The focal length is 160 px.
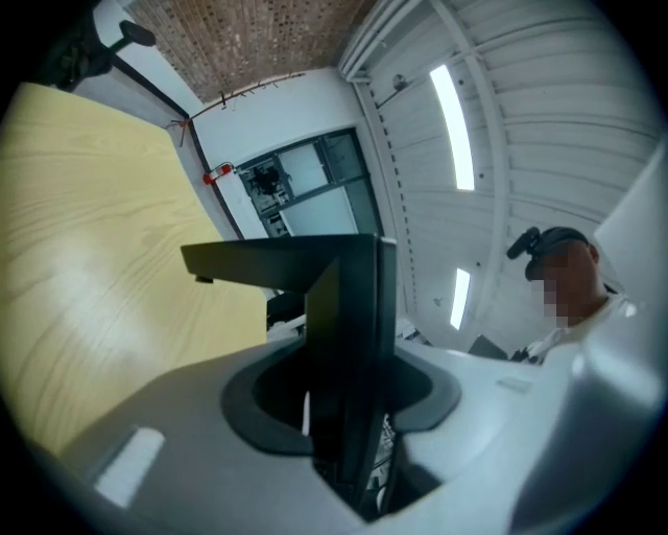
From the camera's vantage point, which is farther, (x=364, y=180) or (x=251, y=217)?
(x=364, y=180)

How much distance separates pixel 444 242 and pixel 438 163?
1156 mm

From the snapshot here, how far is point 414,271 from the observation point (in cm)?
321.2

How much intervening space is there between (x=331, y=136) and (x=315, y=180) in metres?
0.839

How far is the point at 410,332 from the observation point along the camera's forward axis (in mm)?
4482

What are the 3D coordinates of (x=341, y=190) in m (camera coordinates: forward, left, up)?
(2.722, -0.124, 1.323)

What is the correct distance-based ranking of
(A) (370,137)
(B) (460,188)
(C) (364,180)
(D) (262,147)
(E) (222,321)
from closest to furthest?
(E) (222,321), (B) (460,188), (D) (262,147), (A) (370,137), (C) (364,180)

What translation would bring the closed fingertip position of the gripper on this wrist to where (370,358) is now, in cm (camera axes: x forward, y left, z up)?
(-3.5, -1.1, 0.2)

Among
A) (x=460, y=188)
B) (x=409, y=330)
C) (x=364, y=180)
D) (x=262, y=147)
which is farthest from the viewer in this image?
(x=409, y=330)

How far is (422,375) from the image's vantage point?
0.072 metres

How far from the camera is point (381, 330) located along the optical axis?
0.254 ft

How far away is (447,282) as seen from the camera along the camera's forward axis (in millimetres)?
2387

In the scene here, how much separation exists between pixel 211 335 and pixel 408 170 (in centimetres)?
282.5

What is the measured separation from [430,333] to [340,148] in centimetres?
469.0

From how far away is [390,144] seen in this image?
2143 millimetres

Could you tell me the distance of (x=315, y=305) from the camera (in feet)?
0.272

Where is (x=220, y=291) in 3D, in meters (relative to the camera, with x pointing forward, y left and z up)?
(0.287, 0.240, -0.059)

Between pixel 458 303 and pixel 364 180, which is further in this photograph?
pixel 364 180

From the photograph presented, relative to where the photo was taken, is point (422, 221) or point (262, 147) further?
point (422, 221)

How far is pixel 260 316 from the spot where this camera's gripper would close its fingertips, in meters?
0.384

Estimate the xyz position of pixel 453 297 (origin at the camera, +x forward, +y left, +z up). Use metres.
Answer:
(2.343, -2.068, -0.597)

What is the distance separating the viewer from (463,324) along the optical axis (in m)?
2.267

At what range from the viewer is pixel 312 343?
0.269 feet

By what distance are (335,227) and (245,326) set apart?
2762 millimetres

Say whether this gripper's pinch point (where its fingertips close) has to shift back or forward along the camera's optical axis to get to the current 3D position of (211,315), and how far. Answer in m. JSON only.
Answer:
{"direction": "forward", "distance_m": 0.114}

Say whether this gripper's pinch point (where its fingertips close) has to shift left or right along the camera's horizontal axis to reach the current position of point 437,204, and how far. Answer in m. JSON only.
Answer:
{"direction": "right", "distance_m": 1.453}

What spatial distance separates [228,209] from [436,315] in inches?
173.49
